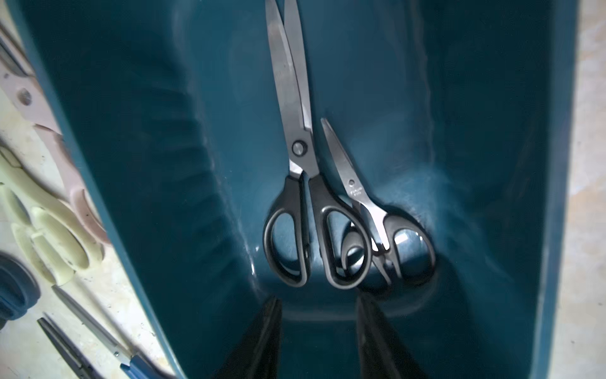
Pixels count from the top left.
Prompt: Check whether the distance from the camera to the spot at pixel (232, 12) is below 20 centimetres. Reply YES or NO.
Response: YES

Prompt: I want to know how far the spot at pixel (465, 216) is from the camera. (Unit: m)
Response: The camera is separated from the spot at pixel (465, 216) by 0.113 metres.

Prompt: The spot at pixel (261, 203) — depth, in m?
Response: The spot at pixel (261, 203) is at a depth of 0.151 metres.

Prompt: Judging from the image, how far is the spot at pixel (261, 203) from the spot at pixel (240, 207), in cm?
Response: Taking depth into account, the spot at pixel (261, 203) and the spot at pixel (240, 207) are 1.7 centimetres apart.

